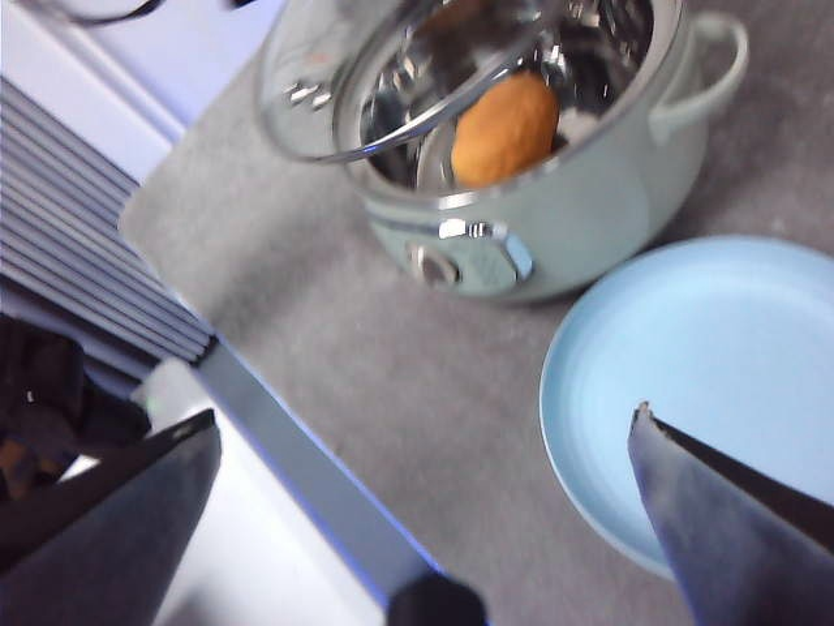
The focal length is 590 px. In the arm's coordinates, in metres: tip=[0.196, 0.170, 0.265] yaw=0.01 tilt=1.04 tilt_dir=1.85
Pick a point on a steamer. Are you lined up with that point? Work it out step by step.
Steamer: pixel (572, 194)
Where the gripper would land if lowered vertically: (609, 603)
Error right in the image ≈ 0.031 m, after correcting for the viewing angle (in raw pixels, the point is left of the landing spot)
Error up in the image ≈ 0.192 m
Image right, in the arm's axes = (cos(yaw), sin(yaw)) = (cos(0.01), sin(0.01)) = (1.000, 0.010)
Image up, in the arm's axes = (-sin(yaw), cos(yaw)) = (-0.010, 1.000)
Move = error right × image right + error up × image up = 0.031 × (1.000, 0.010) + 0.192 × (-0.010, 1.000) = (0.029, 0.192) m
New position = tip + move = (0.196, 0.170) + (0.029, 0.192) = (0.225, 0.362) m
Distance to move = √(0.029² + 0.192²) = 0.194 m
Lined up (within 0.02 m)? 0.194 ≥ 0.02, so no
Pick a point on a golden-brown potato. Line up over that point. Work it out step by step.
Golden-brown potato: pixel (507, 128)
Where the gripper would land if lowered vertically: (609, 603)
Error right in the image ≈ -0.003 m
Error up in the image ≈ 0.269 m
Image right, in the arm's axes = (cos(yaw), sin(yaw)) = (cos(0.01), sin(0.01)) = (1.000, 0.010)
Image up, in the arm's axes = (-sin(yaw), cos(yaw)) = (-0.010, 1.000)
Move = error right × image right + error up × image up = -0.003 × (1.000, 0.010) + 0.269 × (-0.010, 1.000) = (-0.006, 0.269) m
New position = tip + move = (0.196, 0.170) + (-0.006, 0.269) = (0.190, 0.439) m
Distance to move = √((-0.006)² + 0.269²) = 0.269 m
Lined up already (within 0.02 m)? 0.269 ≥ 0.02, so no
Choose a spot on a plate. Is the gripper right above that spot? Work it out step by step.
Plate: pixel (705, 377)
Where the gripper would land if lowered vertically: (609, 603)
Error right in the image ≈ 0.079 m
Error up in the image ≈ 0.117 m
Image right, in the arm's axes = (cos(yaw), sin(yaw)) = (cos(0.01), sin(0.01)) = (1.000, 0.010)
Image up, in the arm's axes = (-sin(yaw), cos(yaw)) = (-0.010, 1.000)
Move = error right × image right + error up × image up = 0.079 × (1.000, 0.010) + 0.117 × (-0.010, 1.000) = (0.078, 0.118) m
New position = tip + move = (0.196, 0.170) + (0.078, 0.118) = (0.274, 0.288) m
Distance to move = √(0.078² + 0.118²) = 0.141 m
Lined up (within 0.02 m)? 0.141 ≥ 0.02, so no
